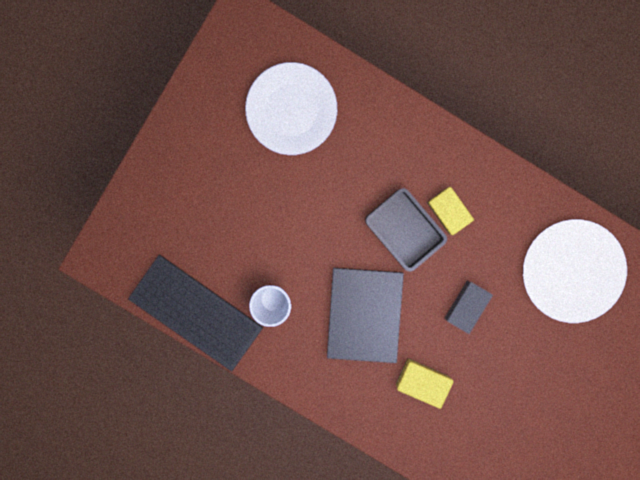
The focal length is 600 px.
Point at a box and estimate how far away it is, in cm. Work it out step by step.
Pixel: (365, 315)
Endpoints: (361, 360), (368, 270)
Span in the image = √((368 − 361)² + (360 − 270)²) = 90 px
True span ≈ 21.5 cm
Depth = focal length × true span ÷ span in the image = 600 × 21.5 ÷ 90 = 143.3 cm
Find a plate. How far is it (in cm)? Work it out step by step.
Pixel: (575, 271)
Endpoints: (524, 271), (625, 271)
Span in the image = 625 − 524 = 101 px
True span ≈ 23.7 cm
Depth = focal length × true span ÷ span in the image = 600 × 23.7 ÷ 101 = 140.8 cm
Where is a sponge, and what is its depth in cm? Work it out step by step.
Pixel: (450, 211)
Endpoints: (438, 194), (461, 227)
Span in the image = √((461 − 438)² + (227 − 194)²) = 40 px
True span ≈ 9.5 cm
Depth = focal length × true span ÷ span in the image = 600 × 9.5 ÷ 40 = 142.5 cm
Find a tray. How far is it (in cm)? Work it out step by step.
Pixel: (405, 229)
Endpoints: (383, 203), (428, 256)
Span in the image = √((428 − 383)² + (256 − 203)²) = 70 px
True span ≈ 16.4 cm
Depth = focal length × true span ÷ span in the image = 600 × 16.4 ÷ 70 = 140.6 cm
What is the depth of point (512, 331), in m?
1.44
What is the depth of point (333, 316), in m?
1.41
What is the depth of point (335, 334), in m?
1.41
